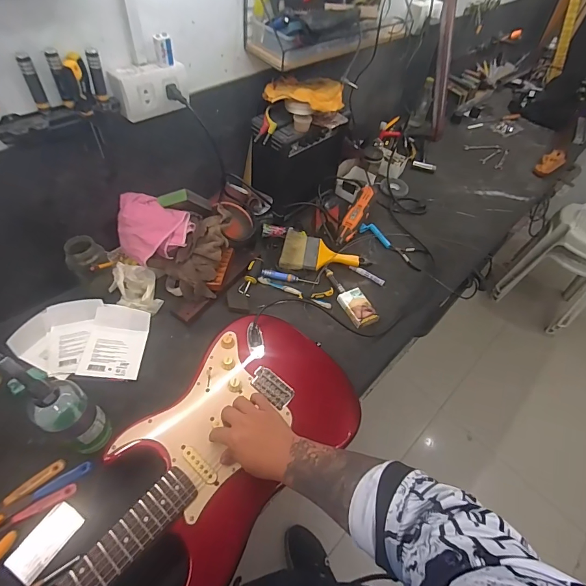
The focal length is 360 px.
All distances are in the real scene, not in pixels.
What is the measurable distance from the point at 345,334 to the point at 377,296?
0.146m

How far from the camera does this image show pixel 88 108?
57.4 cm

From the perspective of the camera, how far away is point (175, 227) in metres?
0.730

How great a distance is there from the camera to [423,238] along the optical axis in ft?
3.288

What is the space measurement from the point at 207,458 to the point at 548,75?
220.6 centimetres

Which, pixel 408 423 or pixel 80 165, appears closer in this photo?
pixel 80 165

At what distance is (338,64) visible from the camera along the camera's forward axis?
822 mm

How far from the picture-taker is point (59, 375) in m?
0.656

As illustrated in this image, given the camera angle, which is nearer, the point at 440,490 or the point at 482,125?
the point at 440,490

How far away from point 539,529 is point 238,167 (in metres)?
1.522

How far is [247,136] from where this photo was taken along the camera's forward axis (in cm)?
85.8

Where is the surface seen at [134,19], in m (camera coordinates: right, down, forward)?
(-0.248, -0.430, 0.555)

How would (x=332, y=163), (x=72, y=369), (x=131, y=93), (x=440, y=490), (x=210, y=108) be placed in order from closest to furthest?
(x=440, y=490), (x=131, y=93), (x=72, y=369), (x=210, y=108), (x=332, y=163)

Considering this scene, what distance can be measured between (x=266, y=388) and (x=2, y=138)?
1.847 ft

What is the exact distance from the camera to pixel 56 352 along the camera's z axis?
68.6cm

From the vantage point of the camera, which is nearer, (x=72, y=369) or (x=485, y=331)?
(x=72, y=369)

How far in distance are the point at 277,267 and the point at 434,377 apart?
0.988 meters

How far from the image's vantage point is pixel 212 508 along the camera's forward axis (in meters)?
0.541

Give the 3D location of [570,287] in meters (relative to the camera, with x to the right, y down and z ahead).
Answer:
(1.431, -0.031, 1.821)

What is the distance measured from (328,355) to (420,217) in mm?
570

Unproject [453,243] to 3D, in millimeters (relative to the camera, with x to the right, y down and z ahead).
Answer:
(445, -137, 985)

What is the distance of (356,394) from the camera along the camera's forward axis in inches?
26.91

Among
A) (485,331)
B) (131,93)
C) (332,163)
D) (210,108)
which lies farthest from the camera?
(485,331)
